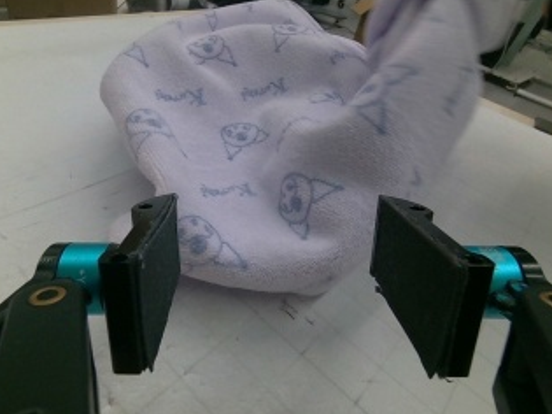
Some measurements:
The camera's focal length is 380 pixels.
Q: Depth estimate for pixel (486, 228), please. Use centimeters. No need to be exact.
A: 24 cm
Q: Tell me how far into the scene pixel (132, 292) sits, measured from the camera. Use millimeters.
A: 67 mm
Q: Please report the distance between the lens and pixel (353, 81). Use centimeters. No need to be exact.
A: 20 cm
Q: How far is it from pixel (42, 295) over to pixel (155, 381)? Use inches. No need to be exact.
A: 3 in
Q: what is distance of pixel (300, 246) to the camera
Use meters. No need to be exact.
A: 0.14 m
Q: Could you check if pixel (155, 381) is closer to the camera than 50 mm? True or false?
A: False
